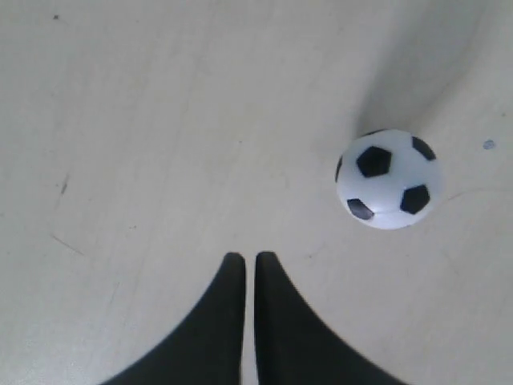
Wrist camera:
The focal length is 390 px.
[INFO] finger alignment to the soccer ball at (x=389, y=172) (cm; positive means right and down): 4, -3
[INFO] axial distance tip to the soccer ball at (x=389, y=172) (cm): 2
